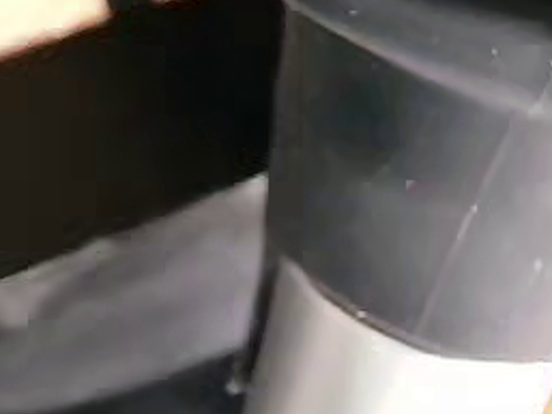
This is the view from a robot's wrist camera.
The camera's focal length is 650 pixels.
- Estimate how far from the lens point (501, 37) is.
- That's 7.3 centimeters.
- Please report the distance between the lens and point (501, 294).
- 11.1 centimeters.
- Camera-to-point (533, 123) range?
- I'd estimate 7.9 centimeters.
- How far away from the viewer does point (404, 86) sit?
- 8.2 centimeters, roughly.
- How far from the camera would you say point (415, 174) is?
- I'd say 9.8 centimeters.
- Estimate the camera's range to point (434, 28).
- Approximately 7.4 centimeters.
